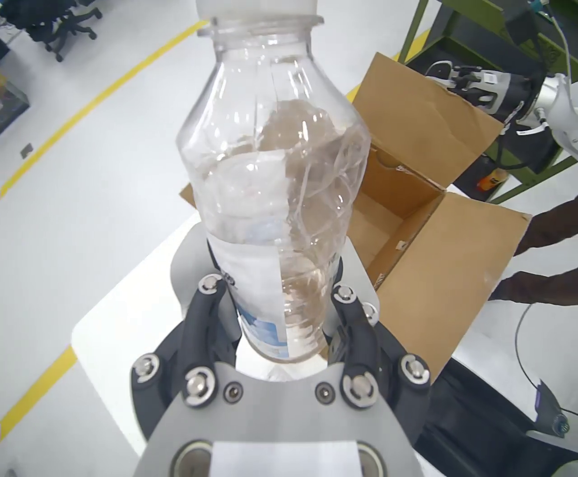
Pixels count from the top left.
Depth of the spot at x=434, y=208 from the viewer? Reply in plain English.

The spot at x=434, y=208 sits 0.362m from the camera.

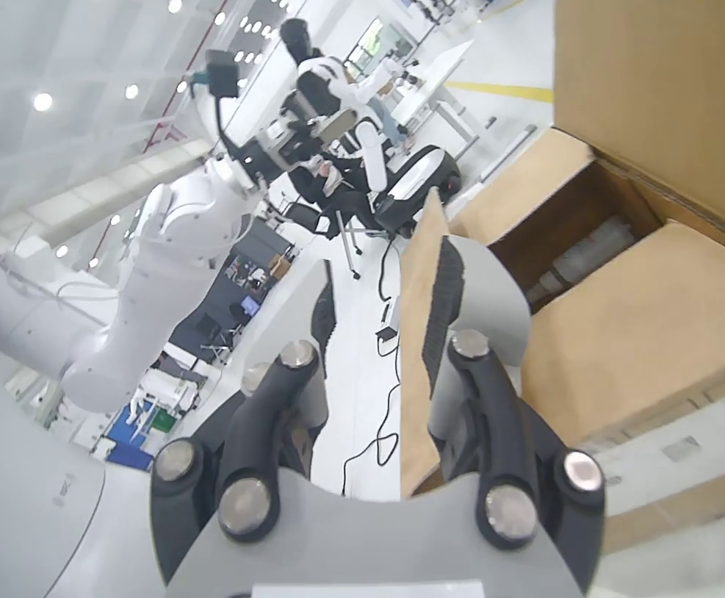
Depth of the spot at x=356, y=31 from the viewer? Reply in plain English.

The spot at x=356, y=31 sits 5.569m from the camera.

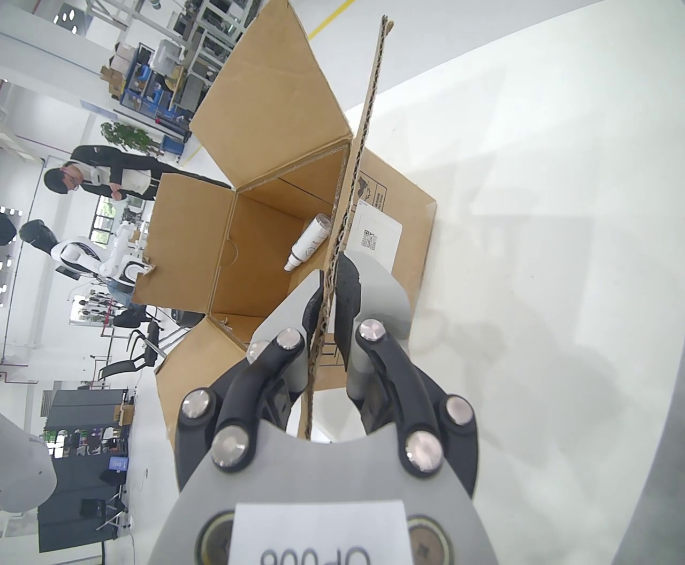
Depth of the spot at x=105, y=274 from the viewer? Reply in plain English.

The spot at x=105, y=274 sits 1.797m from the camera.

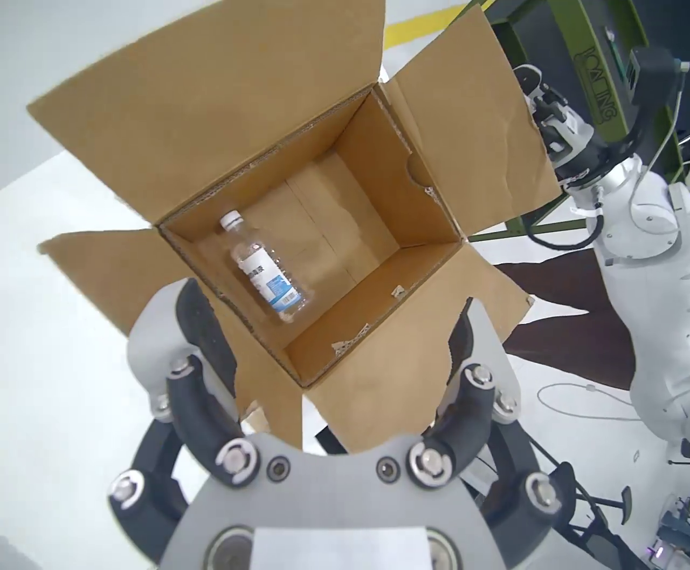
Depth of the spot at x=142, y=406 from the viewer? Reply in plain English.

The spot at x=142, y=406 sits 0.379m from the camera.

